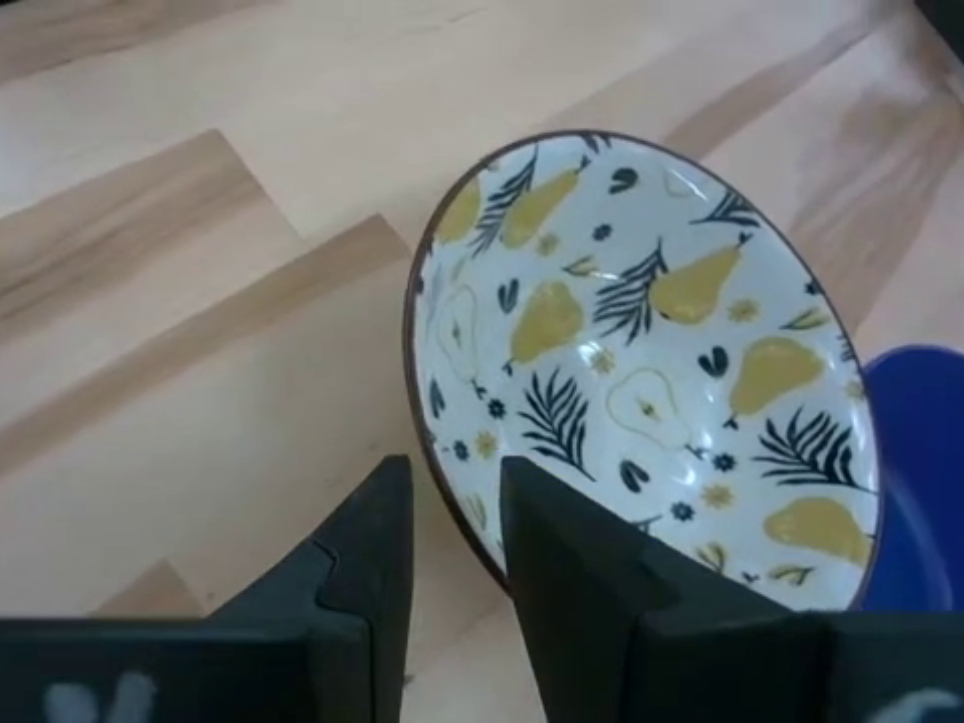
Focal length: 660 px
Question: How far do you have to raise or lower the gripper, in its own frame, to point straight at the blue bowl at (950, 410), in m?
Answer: down by 0.028

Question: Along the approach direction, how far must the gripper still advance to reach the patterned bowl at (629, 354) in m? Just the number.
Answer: 0.075

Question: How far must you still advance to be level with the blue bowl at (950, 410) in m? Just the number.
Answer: 0.089

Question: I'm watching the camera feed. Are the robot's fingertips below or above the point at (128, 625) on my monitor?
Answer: above

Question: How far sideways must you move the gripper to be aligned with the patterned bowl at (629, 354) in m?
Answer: right by 0.055

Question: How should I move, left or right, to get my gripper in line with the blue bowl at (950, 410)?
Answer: right

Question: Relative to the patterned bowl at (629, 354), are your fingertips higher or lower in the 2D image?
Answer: lower

